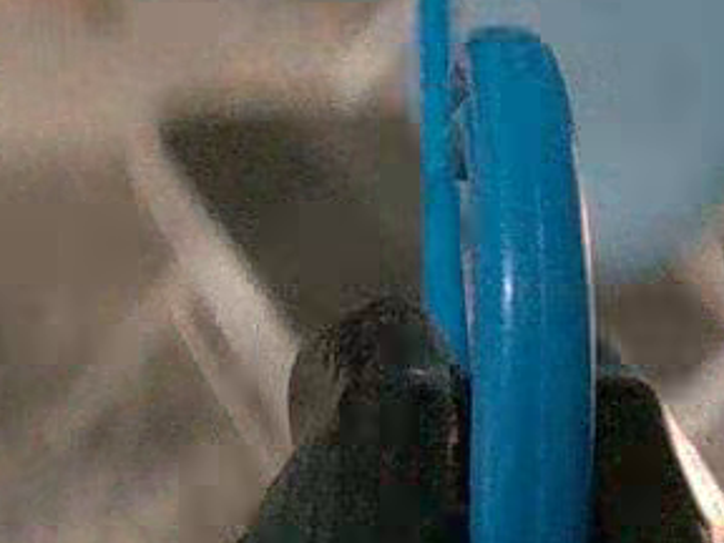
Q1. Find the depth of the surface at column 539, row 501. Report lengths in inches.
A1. Approx. 2.4 inches.

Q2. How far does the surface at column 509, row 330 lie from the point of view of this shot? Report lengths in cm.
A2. Approx. 6.3 centimetres.

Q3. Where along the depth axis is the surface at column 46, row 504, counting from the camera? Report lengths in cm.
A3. Approx. 94.8 centimetres.

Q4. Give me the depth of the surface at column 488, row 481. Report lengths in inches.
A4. Approx. 2.4 inches.

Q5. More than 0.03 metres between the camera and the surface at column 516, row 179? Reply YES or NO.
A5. YES.

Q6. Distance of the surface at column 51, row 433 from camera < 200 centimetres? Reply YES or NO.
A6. YES.

